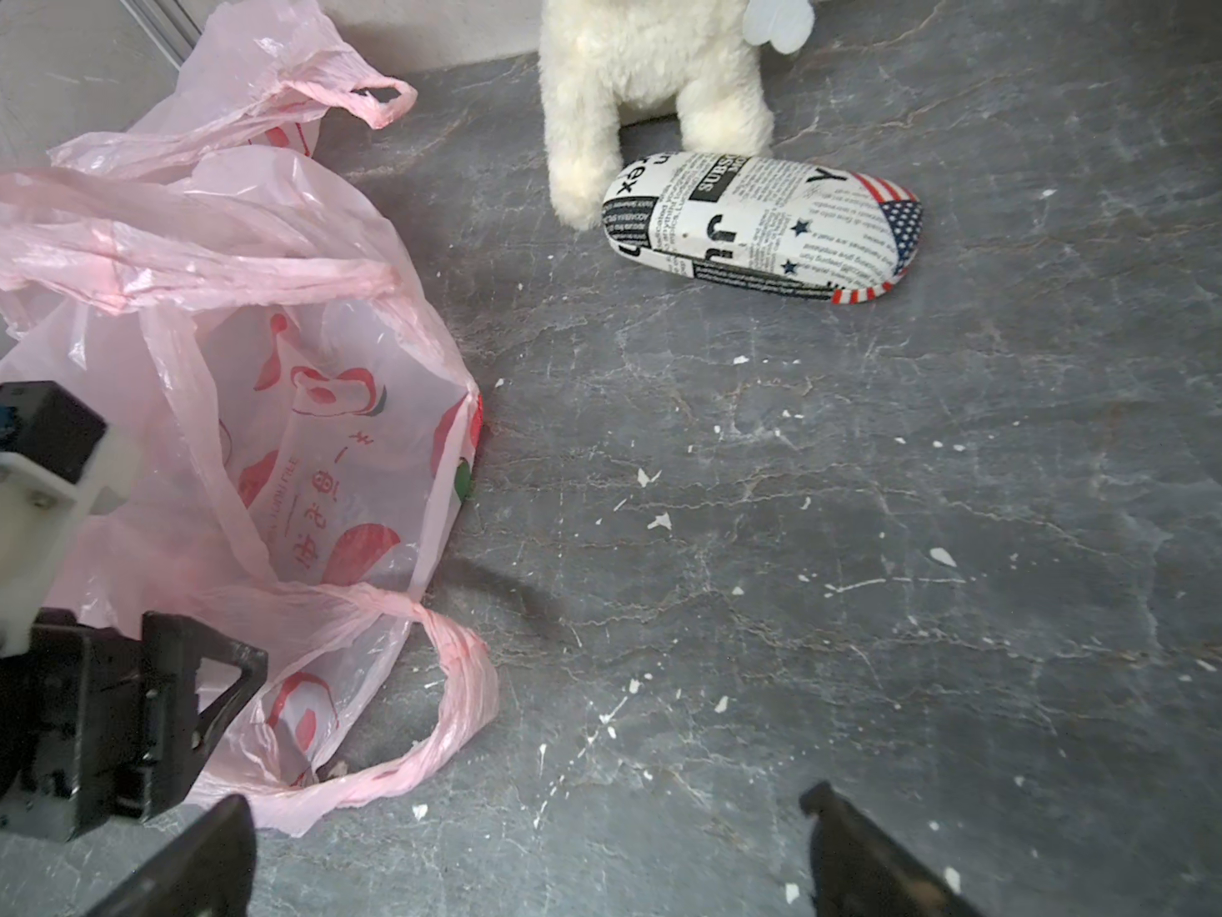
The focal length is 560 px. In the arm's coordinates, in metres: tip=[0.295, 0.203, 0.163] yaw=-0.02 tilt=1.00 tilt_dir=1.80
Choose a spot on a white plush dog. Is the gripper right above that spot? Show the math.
White plush dog: at (629, 53)
Where the gripper would land: (680, 821)
Offset right in the image: about 0.024 m (measured in the arm's xy plane; from this camera angle, the point appears left of the landing spot)
Offset up in the image: about 0.316 m
Image right, in the arm's axes = (cos(yaw), sin(yaw)) = (cos(-0.02), sin(-0.02)) = (1.000, -0.020)
Image up, in the arm's axes = (-sin(yaw), cos(yaw)) = (0.020, 1.000)
Move = offset right * image right + offset up * image up = 0.024 * (1.000, -0.020) + 0.316 * (0.020, 1.000) = (0.030, 0.316) m
Target = tip + move = (0.295, 0.203) + (0.030, 0.316) = (0.325, 0.519) m
Distance to move = sqrt(0.030^2 + 0.316^2) = 0.317 m
Lined up (within 0.02 m)? 0.317 >= 0.02, so no
